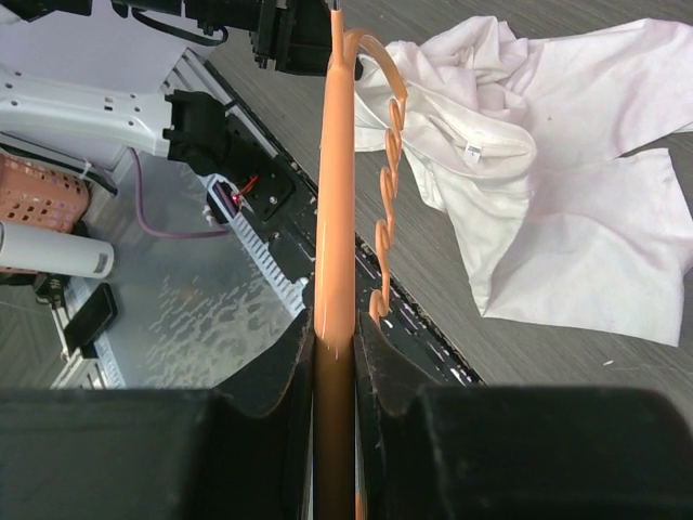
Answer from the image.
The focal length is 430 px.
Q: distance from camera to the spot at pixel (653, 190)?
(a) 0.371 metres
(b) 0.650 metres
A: a
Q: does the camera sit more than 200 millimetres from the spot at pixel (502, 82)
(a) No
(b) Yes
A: b
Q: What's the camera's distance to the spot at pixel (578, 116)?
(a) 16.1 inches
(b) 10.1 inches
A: a
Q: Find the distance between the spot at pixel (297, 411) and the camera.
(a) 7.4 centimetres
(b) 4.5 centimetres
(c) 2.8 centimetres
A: a
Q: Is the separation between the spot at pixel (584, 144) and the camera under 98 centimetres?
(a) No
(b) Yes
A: b
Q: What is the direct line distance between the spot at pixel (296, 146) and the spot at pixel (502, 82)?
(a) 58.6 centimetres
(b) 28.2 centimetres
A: b
